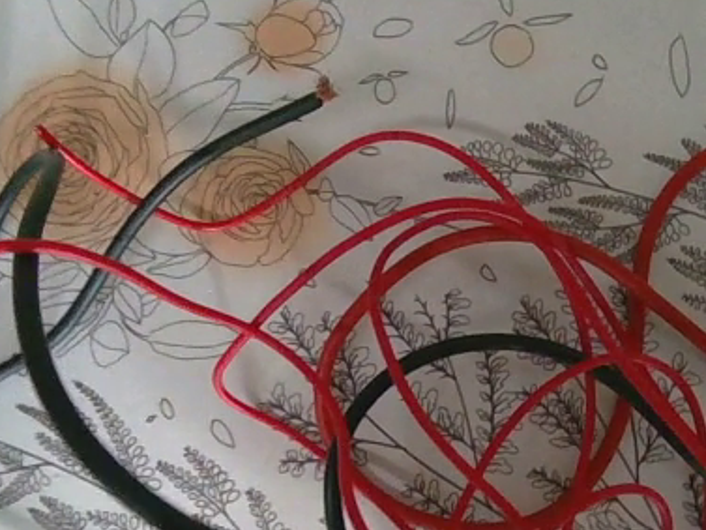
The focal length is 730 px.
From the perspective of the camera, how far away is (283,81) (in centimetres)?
16.2

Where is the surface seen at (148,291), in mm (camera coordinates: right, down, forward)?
(-42, 6, 155)

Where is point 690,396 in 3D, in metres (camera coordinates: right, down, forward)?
(0.063, 0.024, 0.131)

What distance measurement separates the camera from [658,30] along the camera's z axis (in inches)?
5.96

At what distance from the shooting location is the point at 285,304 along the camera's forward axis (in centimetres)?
15.5

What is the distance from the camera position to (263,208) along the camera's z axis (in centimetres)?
15.7

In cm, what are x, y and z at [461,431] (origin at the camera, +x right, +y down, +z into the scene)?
(2.2, 3.4, 14.5)

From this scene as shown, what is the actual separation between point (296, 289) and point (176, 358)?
0.097ft

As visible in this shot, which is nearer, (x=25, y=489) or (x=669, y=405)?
(x=669, y=405)

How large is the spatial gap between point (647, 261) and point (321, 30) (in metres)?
0.085

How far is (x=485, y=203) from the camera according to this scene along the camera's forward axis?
0.148 m

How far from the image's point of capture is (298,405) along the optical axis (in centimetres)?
15.1

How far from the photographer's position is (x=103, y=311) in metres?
0.161

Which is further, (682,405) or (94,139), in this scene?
(94,139)

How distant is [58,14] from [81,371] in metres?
0.081

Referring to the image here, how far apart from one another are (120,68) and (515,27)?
0.285 feet

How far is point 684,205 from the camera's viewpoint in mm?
145

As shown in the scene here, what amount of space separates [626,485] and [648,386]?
0.020 metres

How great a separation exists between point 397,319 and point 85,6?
10.0 cm

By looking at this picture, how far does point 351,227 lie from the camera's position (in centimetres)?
15.5
